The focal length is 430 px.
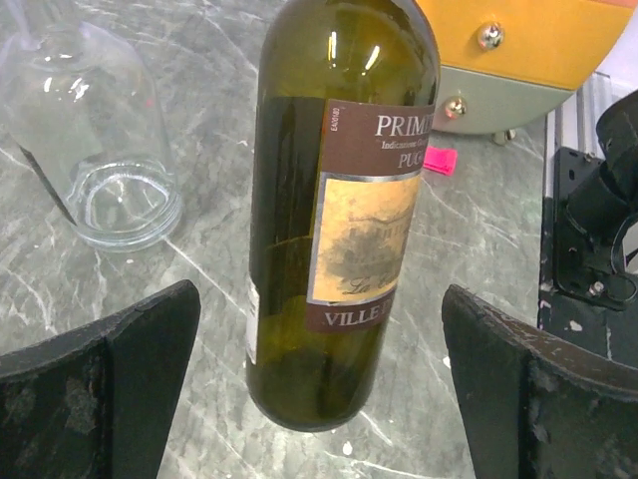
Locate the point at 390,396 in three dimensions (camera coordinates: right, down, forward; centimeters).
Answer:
(5.4, 11.9, 32.3)

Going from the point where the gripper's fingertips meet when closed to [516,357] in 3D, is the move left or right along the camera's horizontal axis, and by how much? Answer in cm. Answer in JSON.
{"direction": "right", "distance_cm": 4.2}

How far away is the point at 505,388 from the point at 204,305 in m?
0.285

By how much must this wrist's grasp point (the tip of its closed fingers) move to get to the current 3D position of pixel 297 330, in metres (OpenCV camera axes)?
(-0.009, 0.019, 0.030)

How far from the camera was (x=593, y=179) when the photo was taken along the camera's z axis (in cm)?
39.2

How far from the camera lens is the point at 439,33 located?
37.4 centimetres

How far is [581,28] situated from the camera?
0.354 m

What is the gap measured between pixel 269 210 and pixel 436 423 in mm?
235

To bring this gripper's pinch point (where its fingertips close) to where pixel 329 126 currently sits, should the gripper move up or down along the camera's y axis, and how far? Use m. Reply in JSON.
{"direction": "up", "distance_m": 0.057}

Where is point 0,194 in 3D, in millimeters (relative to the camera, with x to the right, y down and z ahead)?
(-274, -39, 379)

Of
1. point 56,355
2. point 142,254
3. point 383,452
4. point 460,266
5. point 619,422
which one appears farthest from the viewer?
point 460,266

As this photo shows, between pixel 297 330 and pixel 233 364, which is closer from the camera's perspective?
pixel 297 330

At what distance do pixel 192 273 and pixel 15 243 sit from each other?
0.473 feet

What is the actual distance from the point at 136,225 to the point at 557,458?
1.159 feet

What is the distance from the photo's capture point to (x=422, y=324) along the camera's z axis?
14.11 inches

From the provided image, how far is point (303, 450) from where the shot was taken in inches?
11.71

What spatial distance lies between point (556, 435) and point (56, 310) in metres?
0.352

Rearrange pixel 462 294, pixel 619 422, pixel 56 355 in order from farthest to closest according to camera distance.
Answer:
pixel 462 294
pixel 56 355
pixel 619 422

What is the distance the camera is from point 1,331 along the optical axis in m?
0.318

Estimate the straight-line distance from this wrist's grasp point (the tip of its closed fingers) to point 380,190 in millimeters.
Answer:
43

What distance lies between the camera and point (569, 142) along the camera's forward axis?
508 millimetres

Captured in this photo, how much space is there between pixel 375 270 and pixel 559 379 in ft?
0.319

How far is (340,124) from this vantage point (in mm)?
145

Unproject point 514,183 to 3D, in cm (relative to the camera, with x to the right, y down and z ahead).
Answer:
(21.4, -6.2, 46.0)

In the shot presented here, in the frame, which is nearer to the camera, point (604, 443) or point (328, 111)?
point (604, 443)

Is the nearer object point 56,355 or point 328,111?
point 56,355

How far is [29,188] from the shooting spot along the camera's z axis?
38.6 centimetres
